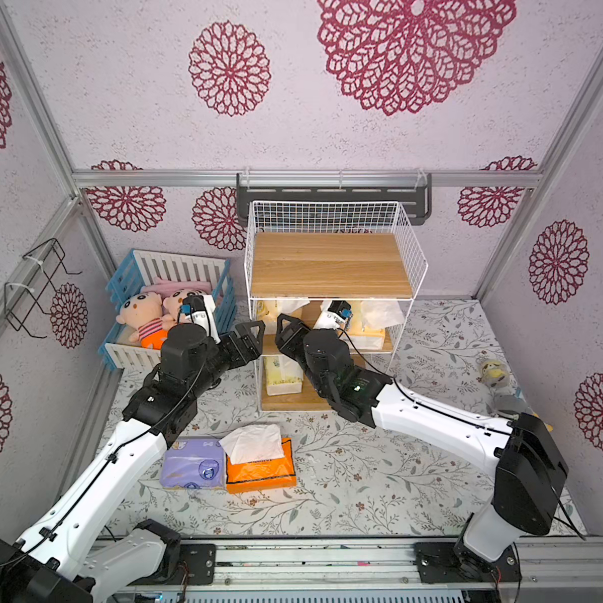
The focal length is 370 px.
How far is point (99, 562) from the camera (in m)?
0.512
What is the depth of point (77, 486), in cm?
44.4
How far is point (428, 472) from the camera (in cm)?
88.0
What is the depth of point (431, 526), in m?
0.807
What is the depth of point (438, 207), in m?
1.047
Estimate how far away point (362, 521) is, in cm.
81.1
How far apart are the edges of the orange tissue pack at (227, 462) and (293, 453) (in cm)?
14.7
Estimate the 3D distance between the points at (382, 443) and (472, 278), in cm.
68.1
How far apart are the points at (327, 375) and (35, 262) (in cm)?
66.8
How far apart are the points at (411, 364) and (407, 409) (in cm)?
57.6
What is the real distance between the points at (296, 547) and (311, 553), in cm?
3.2
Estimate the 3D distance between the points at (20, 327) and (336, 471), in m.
0.739
